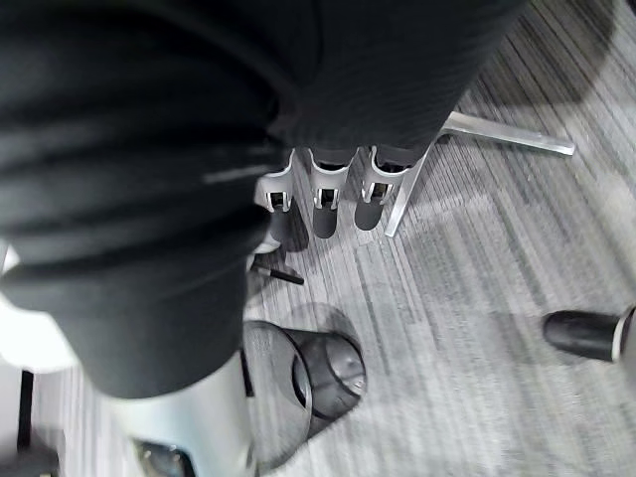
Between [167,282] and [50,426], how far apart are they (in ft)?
4.997

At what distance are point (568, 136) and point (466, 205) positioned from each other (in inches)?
7.39

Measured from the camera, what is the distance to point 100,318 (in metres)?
0.052

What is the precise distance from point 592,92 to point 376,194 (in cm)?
60.6

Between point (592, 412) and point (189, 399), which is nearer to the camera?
point (189, 399)

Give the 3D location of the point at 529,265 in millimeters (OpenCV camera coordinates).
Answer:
(374, 25, 511)

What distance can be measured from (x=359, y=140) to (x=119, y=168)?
0.169ft

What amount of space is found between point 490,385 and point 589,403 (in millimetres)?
132

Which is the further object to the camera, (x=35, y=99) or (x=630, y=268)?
(x=630, y=268)

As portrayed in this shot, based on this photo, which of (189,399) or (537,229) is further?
(537,229)

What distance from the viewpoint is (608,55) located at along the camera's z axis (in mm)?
485

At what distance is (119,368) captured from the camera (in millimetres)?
62

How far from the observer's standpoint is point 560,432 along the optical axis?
1.502 feet

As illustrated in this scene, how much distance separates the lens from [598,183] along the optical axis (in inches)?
18.74

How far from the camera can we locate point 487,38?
0.173ft

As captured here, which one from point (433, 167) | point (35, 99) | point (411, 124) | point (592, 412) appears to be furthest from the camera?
point (433, 167)

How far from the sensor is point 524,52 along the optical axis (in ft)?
1.805

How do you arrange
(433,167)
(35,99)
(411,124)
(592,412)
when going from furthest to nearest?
(433,167) > (592,412) > (411,124) > (35,99)

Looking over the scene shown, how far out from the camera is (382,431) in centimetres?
60.0

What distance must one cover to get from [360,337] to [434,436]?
0.717 feet

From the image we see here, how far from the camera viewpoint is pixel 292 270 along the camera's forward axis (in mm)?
764

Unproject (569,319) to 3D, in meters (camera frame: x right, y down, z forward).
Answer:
(0.411, 0.108, 0.472)

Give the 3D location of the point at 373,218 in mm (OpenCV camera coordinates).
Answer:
(36, -19, 170)
